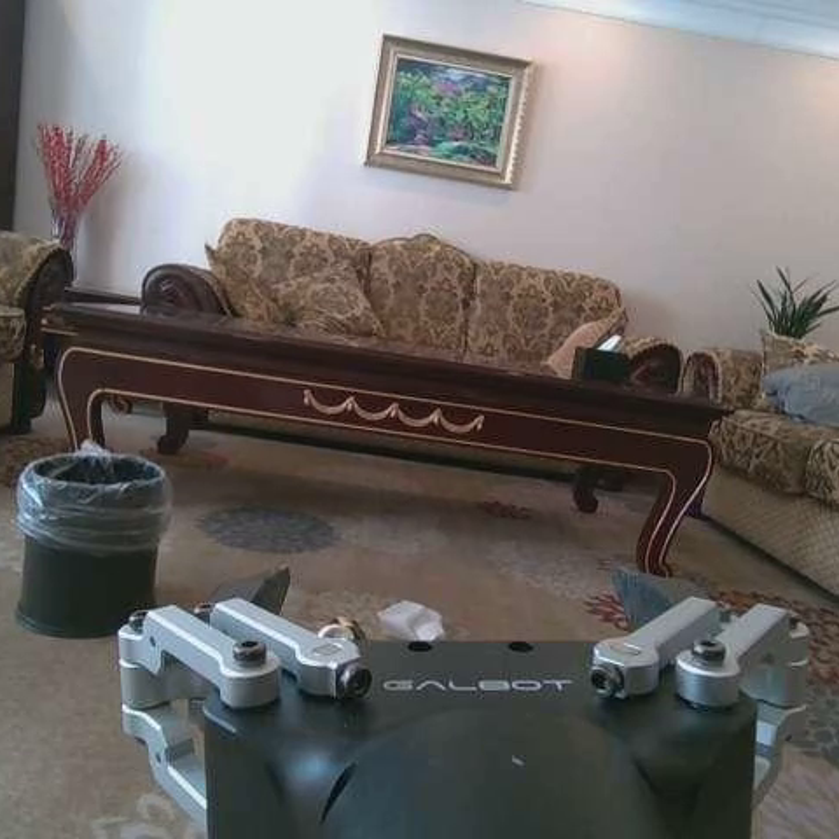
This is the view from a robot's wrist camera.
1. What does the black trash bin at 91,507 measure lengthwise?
~34.1 cm
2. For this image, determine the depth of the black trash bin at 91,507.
~109.6 cm
